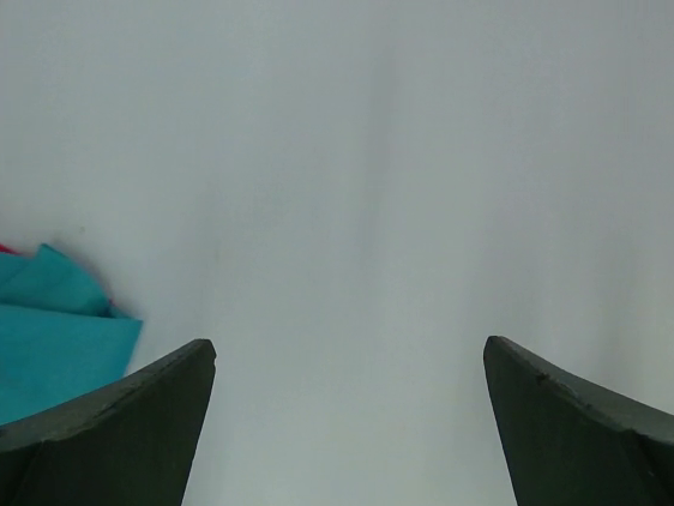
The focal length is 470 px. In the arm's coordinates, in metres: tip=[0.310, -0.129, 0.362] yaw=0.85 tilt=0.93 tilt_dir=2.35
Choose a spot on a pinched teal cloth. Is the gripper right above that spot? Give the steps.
Pinched teal cloth: pixel (49, 341)
Spot straight below the gripper: (319, 323)
Gap right in the picture ≈ -0.239 m
Gap up in the picture ≈ -0.013 m
Picture right, in the arm's axes = (cos(yaw), sin(yaw)) = (cos(0.85), sin(0.85)) = (0.660, 0.751)
Picture up, in the arm's axes = (-sin(yaw), cos(yaw)) = (-0.751, 0.660)
Move = gap right × picture right + gap up × picture up = -0.239 × (0.660, 0.751) + (-0.013) × (-0.751, 0.660) = (-0.148, -0.188) m
New position = tip + move = (0.310, -0.129) + (-0.148, -0.188) = (0.162, -0.317) m
Distance to move = √((-0.148)² + (-0.188)²) = 0.239 m
Lined up (within 0.02 m)? 0.239 ≥ 0.02, so no
